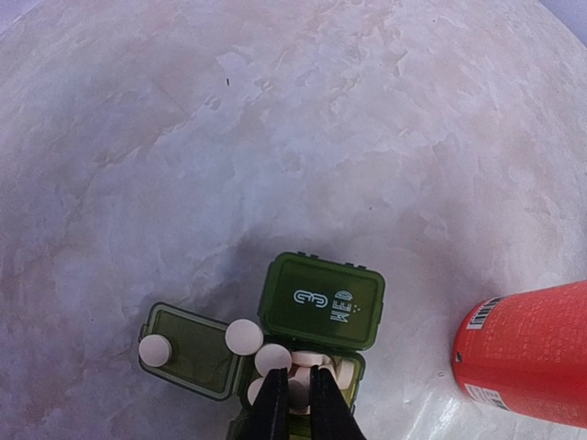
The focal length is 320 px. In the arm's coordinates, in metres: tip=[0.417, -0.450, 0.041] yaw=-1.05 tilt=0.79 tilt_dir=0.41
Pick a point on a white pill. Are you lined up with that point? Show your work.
White pill: at (243, 336)
Where the gripper would land if it went straight down: (297, 379)
Error right in the image ≈ -0.017 m
Error up in the image ≈ 0.014 m
Image right, in the arm's axes = (cos(yaw), sin(yaw)) = (cos(-1.05), sin(-1.05)) = (0.498, -0.867)
Image up, in the arm's axes = (-sin(yaw), cos(yaw)) = (0.867, 0.498)
Move = error right · image right + error up · image up = -0.017 · (0.498, -0.867) + 0.014 · (0.867, 0.498) = (0.004, 0.022) m
New position = tip + move = (0.417, -0.450) + (0.004, 0.022) = (0.421, -0.428) m
Distance to move = √(0.004² + 0.022²) = 0.022 m
Lined up (within 0.02 m)? 0.022 ≥ 0.02, so no
